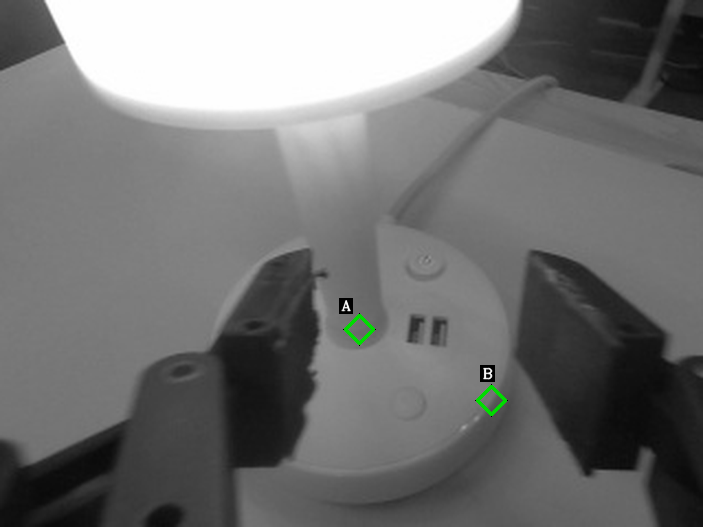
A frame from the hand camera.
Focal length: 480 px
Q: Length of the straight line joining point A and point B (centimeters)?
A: 5.2 cm
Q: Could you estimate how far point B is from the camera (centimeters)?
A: 16.0 cm
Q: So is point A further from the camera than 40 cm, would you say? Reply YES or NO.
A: NO
